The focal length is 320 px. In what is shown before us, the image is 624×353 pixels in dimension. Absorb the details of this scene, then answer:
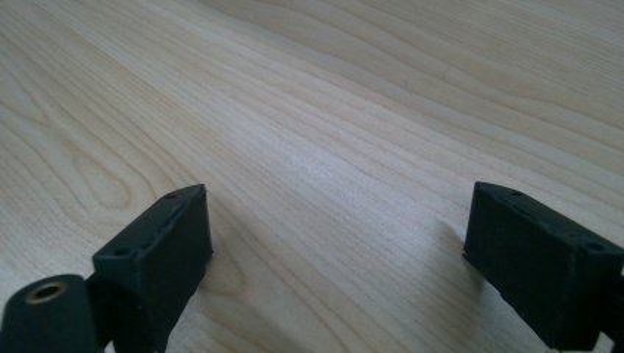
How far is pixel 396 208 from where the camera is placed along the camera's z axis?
107mm

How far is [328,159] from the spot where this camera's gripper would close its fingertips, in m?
0.013

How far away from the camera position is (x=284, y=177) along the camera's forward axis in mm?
112

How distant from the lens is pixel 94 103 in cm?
12.8

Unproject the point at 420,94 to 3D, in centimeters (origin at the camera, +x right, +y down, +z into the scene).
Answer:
(4.5, -3.3, 13.1)

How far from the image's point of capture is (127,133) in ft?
0.396

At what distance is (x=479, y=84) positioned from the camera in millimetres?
134

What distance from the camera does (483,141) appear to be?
0.120 meters

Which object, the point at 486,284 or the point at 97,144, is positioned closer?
the point at 486,284

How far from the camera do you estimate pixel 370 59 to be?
0.141 metres

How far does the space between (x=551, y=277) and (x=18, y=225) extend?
14.7cm

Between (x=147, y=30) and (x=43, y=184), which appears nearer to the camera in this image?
(x=43, y=184)

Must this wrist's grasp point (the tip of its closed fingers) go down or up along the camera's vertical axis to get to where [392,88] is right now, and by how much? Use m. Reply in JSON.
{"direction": "up", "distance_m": 0.043}

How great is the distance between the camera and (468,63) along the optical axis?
0.140m

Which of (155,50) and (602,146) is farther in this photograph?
(155,50)

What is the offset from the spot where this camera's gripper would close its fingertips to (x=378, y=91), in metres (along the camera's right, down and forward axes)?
(0.019, -0.041, 0.020)

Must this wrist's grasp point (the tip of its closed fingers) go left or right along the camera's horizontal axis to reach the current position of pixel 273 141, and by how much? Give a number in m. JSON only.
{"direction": "left", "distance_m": 0.023}

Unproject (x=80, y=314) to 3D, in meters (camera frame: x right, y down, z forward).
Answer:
(-0.036, 0.021, 0.049)

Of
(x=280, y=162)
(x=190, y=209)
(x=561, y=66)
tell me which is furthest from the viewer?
(x=561, y=66)

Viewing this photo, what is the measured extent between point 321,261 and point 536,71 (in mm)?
125

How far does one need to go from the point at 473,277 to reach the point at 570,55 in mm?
119

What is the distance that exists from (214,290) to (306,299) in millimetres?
27

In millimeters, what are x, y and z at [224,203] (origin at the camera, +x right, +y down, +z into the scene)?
(-29, 9, 107)

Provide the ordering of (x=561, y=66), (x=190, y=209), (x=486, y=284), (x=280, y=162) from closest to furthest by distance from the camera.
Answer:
(x=190, y=209), (x=486, y=284), (x=280, y=162), (x=561, y=66)

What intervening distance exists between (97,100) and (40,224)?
0.053 metres

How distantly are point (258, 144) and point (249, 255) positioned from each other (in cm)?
4.1

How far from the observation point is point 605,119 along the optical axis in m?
0.125
